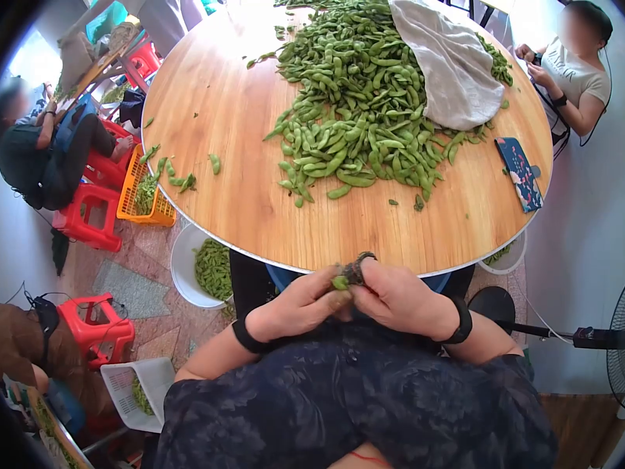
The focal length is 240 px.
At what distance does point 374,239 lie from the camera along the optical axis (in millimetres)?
339

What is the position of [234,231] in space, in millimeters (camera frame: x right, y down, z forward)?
(-121, -4, 355)

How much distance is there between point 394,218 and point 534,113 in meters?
0.575

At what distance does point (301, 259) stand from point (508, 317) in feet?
4.311

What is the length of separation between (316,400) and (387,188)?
302 mm

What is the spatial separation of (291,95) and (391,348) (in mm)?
448

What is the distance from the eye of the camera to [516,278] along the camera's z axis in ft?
3.196

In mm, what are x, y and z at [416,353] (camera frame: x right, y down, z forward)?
(118, 138, 234)

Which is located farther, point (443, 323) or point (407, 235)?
point (407, 235)

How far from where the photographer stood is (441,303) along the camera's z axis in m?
0.239

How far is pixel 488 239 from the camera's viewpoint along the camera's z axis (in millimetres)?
325

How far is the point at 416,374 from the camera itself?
0.199 meters

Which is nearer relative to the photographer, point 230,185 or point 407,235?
point 407,235

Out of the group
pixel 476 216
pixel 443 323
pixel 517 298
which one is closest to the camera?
pixel 443 323

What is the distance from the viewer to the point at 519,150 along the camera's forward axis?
0.340 m

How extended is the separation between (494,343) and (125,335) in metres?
1.679

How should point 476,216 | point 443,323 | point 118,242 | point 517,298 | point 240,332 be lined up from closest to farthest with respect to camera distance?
point 443,323 < point 240,332 < point 476,216 < point 517,298 < point 118,242

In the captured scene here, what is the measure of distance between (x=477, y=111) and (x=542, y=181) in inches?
9.19

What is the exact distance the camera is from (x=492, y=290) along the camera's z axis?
992mm

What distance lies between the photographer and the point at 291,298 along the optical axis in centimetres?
26.9

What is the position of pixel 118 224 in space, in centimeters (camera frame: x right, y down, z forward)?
(-131.8, -7.0, 122.5)

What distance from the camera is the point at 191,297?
73.1 centimetres
